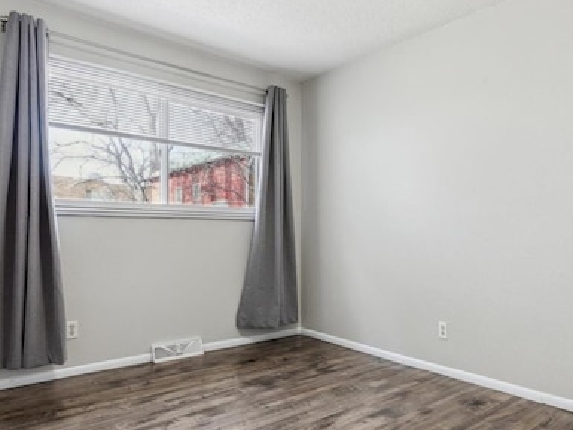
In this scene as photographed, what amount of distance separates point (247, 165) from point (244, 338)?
1.57 meters

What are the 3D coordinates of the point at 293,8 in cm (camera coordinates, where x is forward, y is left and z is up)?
(297, -7, 135)

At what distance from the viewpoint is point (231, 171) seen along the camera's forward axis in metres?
4.03

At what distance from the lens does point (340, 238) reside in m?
3.86

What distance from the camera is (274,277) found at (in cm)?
399

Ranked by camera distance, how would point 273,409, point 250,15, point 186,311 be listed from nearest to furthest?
point 273,409
point 250,15
point 186,311

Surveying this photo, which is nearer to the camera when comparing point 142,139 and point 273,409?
point 273,409

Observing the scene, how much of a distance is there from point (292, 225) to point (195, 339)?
4.33ft

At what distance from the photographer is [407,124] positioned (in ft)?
10.8

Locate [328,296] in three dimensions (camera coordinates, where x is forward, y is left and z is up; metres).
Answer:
(3.97, -0.40, -0.76)

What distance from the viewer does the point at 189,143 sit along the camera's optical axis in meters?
3.77

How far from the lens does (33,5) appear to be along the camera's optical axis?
3.16 m

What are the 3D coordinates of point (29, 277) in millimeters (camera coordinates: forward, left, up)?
(2905, 1553, -395)

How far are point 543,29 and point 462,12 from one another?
0.59m

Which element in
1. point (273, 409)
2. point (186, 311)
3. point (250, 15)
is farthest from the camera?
point (186, 311)

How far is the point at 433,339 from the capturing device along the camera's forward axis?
3.00 m

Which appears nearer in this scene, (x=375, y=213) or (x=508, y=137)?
(x=508, y=137)

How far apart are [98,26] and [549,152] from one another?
315cm

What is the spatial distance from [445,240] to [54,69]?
2921 mm

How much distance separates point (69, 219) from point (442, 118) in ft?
8.80

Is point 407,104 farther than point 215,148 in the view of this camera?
No

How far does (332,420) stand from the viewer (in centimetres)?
225

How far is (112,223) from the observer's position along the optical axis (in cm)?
338
